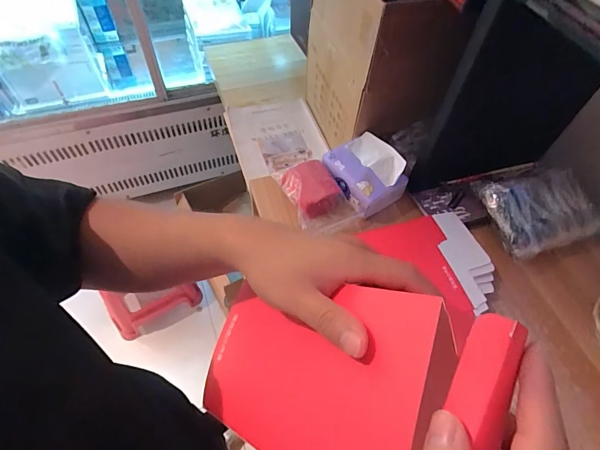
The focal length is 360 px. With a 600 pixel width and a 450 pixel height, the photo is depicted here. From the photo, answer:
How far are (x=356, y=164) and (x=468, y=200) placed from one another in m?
0.23

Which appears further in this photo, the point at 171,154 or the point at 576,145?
the point at 171,154

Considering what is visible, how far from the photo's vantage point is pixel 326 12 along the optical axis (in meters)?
0.68

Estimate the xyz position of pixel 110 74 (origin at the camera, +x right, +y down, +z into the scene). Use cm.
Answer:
(-75.3, -59.8, 147.2)

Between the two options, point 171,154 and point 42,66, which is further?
point 171,154

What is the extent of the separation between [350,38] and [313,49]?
14.5 cm

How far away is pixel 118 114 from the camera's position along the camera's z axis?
122.8 centimetres

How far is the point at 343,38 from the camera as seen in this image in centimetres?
65.9

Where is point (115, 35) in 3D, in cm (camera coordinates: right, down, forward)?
(-67.5, -69.1, 135.0)

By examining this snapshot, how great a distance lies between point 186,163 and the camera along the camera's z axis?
1.45 metres

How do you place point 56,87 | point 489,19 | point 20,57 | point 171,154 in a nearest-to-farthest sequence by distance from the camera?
point 489,19
point 20,57
point 56,87
point 171,154

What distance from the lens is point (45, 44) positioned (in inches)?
40.57

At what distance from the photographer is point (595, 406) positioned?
494mm

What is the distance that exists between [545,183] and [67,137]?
1357 mm

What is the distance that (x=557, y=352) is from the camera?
53.6cm

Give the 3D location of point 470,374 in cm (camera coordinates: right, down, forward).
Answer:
(7.6, 6.6, 15.8)

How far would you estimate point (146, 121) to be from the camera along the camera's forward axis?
126.6cm

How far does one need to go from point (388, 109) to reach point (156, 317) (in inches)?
41.75

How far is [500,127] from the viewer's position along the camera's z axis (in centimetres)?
57.8

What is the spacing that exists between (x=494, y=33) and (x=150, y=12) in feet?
4.76

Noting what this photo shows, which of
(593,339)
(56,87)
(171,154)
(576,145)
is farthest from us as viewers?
(171,154)

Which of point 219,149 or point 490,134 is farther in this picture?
point 219,149

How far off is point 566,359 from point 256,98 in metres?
0.83
